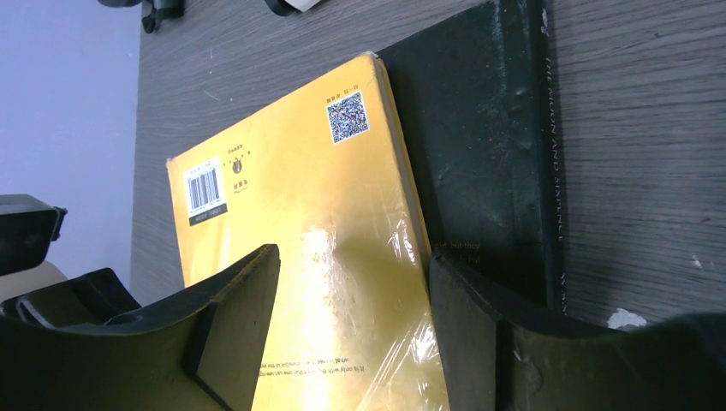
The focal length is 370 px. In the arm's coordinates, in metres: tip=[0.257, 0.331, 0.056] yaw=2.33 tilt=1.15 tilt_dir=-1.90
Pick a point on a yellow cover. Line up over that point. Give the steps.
Yellow cover: at (295, 183)
Spot straight below the gripper: (363, 254)
Error right in the picture: about -0.036 m
Error up in the picture: about 0.032 m
Picture right, in the arm's axes = (cos(yaw), sin(yaw)) = (cos(2.33), sin(2.33)) = (-0.688, 0.725)
Picture up, in the arm's axes = (-sin(yaw), cos(yaw)) = (-0.725, -0.688)
Move = error right * picture right + error up * picture up = -0.036 * (-0.688, 0.725) + 0.032 * (-0.725, -0.688) = (0.002, -0.048) m
Goal = tip + move = (0.257, 0.331) + (0.002, -0.048) = (0.259, 0.283) m
Length of the move = sqrt(0.002^2 + (-0.048)^2) = 0.048 m
Lined up before the move (within 0.02 m)? 0.048 >= 0.02, so no
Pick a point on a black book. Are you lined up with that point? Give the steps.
Black book: at (470, 68)
Spot straight below the gripper: (363, 254)
Error right in the picture: about 0.042 m
Error up in the picture: about 0.070 m
Picture right, in the arm's axes = (cos(yaw), sin(yaw)) = (cos(2.33), sin(2.33)) = (-0.688, 0.725)
Picture up, in the arm's axes = (-sin(yaw), cos(yaw)) = (-0.725, -0.688)
Move = error right * picture right + error up * picture up = 0.042 * (-0.688, 0.725) + 0.070 * (-0.725, -0.688) = (-0.080, -0.018) m
Goal = tip + move = (0.257, 0.331) + (-0.080, -0.018) = (0.177, 0.313) m
Length of the move = sqrt((-0.080)^2 + (-0.018)^2) = 0.082 m
Lined up (within 0.02 m)? 0.082 >= 0.02, so no
